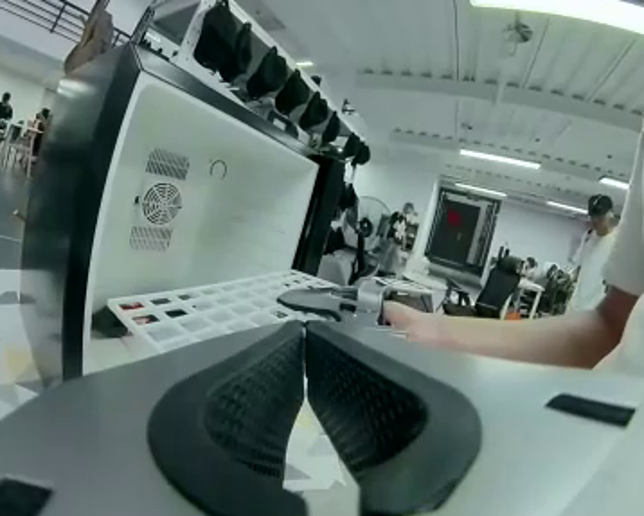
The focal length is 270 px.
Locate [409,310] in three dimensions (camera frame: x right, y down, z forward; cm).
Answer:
(9.5, 5.9, 30.0)

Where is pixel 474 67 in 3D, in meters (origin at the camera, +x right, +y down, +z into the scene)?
(1.572, -1.809, 2.096)

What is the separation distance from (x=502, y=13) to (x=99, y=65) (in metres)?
2.485

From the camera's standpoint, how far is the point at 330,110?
1.564 m

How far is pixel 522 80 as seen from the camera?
201.4 centimetres

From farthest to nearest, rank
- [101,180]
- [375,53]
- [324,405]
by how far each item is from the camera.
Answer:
[375,53] > [101,180] > [324,405]

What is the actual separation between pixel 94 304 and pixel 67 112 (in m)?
0.317

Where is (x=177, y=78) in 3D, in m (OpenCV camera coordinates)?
(-0.139, -0.167, 0.201)

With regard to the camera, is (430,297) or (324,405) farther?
(430,297)

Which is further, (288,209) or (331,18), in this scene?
(331,18)

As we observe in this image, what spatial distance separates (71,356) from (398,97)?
3.867 m

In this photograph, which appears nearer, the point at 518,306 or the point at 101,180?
the point at 101,180

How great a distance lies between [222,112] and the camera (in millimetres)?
266

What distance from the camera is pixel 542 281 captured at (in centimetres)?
482.7

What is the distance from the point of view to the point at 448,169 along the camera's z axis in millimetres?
4856

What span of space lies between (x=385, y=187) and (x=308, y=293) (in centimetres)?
481.3

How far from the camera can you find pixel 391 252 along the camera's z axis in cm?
517.9

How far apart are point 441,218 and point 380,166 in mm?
2098

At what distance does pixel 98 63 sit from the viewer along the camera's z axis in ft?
0.590

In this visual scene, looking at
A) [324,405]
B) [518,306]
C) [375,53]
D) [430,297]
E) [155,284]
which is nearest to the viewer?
[324,405]

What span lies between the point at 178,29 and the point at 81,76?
120.4 centimetres

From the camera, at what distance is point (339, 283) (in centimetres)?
192.0

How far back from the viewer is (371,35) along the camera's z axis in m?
2.038
